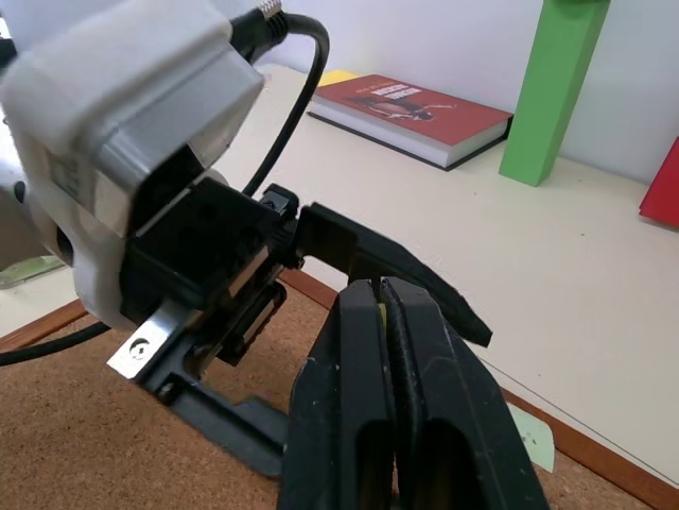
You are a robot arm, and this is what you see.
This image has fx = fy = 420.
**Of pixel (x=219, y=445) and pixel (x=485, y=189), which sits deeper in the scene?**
pixel (x=485, y=189)

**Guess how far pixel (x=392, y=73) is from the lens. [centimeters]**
73.0

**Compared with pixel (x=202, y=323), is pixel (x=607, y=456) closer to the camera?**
No.

